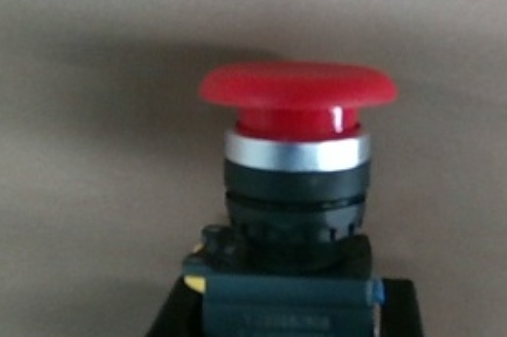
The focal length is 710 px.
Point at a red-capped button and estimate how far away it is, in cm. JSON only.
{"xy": [287, 99], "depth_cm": 13.9}
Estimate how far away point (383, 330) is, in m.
0.135
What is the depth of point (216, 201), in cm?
17.0
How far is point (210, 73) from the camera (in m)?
0.151
